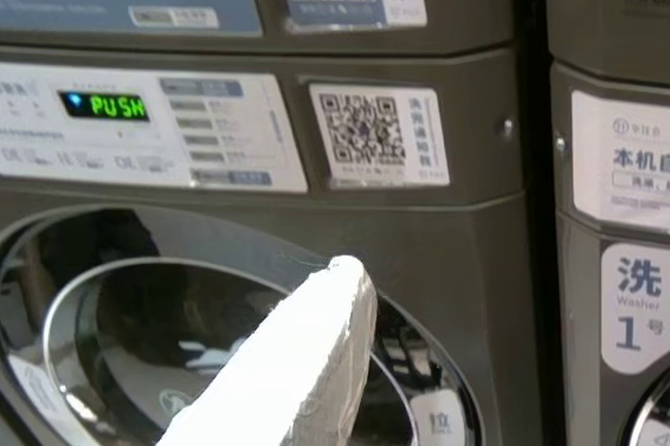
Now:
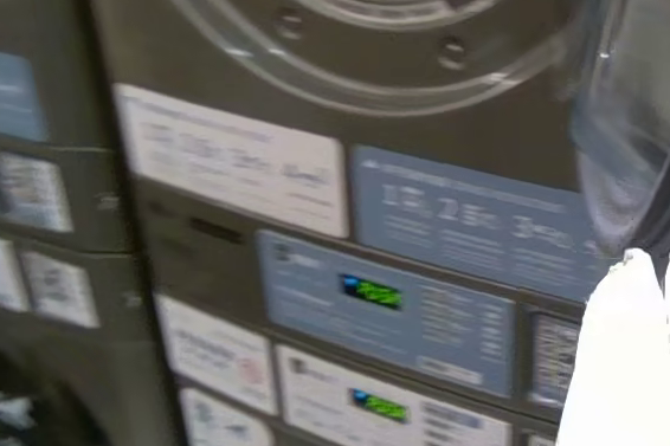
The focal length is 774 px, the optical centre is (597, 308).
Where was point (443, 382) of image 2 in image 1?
[173, 40]
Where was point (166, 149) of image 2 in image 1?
out of view
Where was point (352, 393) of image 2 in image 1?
[64, 99]
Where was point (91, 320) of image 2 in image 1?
out of view
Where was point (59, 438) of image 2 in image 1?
out of view
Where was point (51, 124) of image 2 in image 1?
out of view
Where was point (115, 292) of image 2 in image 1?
out of view
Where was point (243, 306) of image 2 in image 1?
out of view
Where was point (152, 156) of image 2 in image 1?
out of view
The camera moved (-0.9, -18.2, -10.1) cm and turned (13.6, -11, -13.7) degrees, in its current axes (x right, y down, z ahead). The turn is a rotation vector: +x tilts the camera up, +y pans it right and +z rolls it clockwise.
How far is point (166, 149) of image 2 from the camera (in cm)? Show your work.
Match in image 1: out of view, so can't triangulate
Estimated depth ≈ 77.5 cm
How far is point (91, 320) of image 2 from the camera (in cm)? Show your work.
Match in image 1: out of view, so can't triangulate
Estimated depth ≈ 99.1 cm
